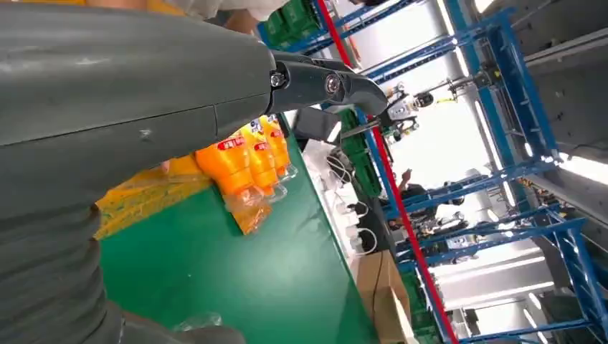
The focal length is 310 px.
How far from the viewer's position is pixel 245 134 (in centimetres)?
49.7

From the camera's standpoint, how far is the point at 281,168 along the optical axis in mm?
625

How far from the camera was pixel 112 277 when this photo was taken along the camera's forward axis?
29.1 centimetres

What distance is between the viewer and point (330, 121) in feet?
3.33
